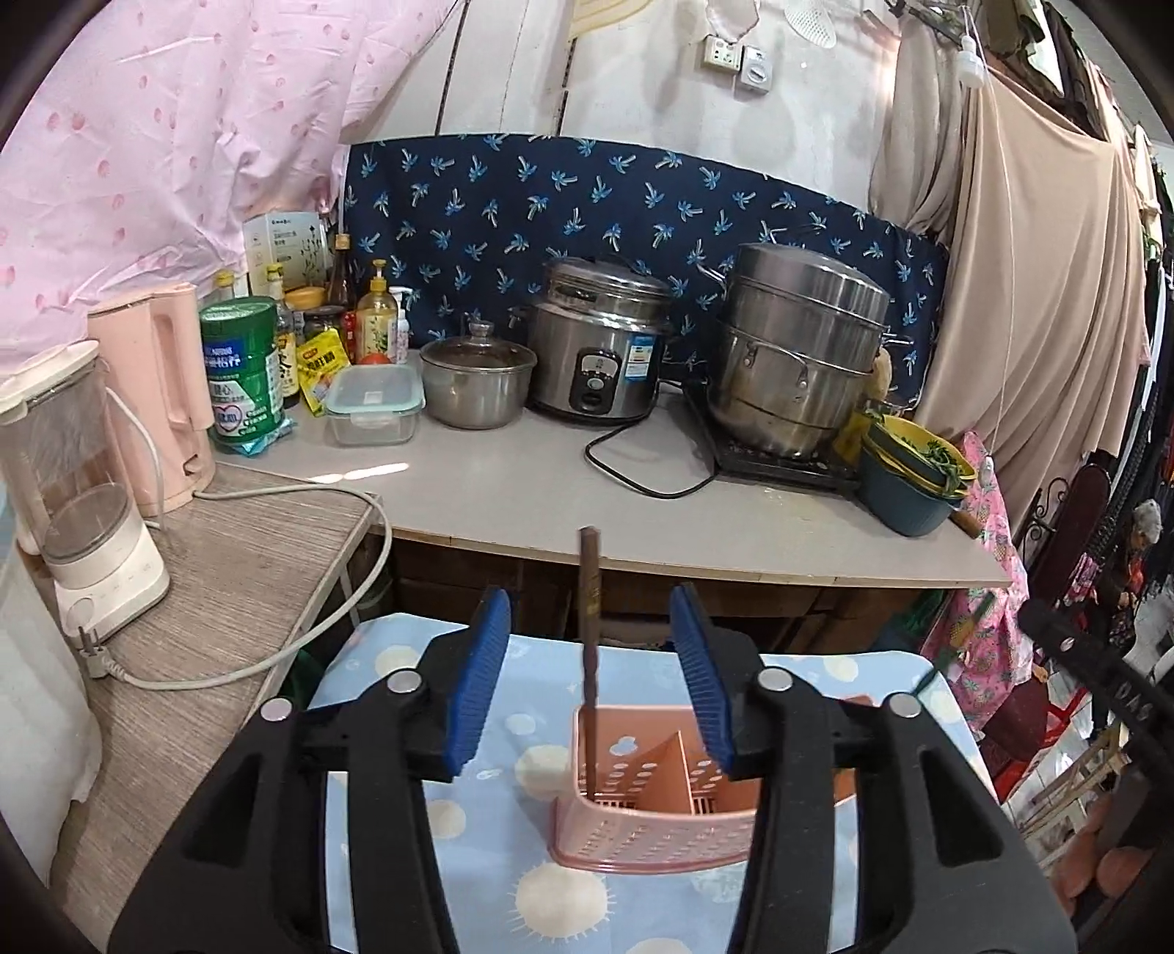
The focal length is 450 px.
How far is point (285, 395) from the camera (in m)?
0.633
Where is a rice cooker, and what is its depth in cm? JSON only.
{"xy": [601, 329], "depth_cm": 66.7}
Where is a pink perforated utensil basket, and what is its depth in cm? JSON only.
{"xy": [654, 800], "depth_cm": 23.2}
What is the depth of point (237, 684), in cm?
22.7
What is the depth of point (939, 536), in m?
0.651
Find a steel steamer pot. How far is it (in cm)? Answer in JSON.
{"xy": [805, 319], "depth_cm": 56.9}
